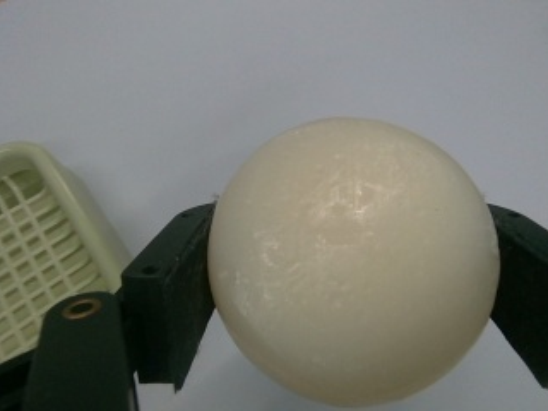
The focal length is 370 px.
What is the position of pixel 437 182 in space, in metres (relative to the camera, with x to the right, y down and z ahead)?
(0.033, -0.005, 0.073)

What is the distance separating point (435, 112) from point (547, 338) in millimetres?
192

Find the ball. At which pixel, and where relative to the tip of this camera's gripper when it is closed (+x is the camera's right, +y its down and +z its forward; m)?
(353, 261), offset (-0.004, 0.003, -0.045)

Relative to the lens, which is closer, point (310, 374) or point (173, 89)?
point (310, 374)

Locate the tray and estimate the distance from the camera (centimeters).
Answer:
[7,257], 18.7 centimeters

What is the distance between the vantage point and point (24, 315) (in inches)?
6.85

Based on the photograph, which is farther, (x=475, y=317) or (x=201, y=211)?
(x=201, y=211)

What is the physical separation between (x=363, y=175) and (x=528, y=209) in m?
0.17

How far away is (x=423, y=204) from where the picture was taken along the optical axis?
70mm

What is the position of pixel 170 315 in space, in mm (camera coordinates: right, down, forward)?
(-19, 20, 70)

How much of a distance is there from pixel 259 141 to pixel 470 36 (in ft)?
0.58

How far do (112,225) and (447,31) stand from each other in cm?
26.3

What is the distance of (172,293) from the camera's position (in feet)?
0.23

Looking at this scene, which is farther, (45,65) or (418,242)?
(45,65)

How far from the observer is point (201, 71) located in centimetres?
25.9

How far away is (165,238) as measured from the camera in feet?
0.27

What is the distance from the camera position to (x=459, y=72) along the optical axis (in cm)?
24.5

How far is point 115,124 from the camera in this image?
0.798 ft

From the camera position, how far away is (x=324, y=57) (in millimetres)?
259
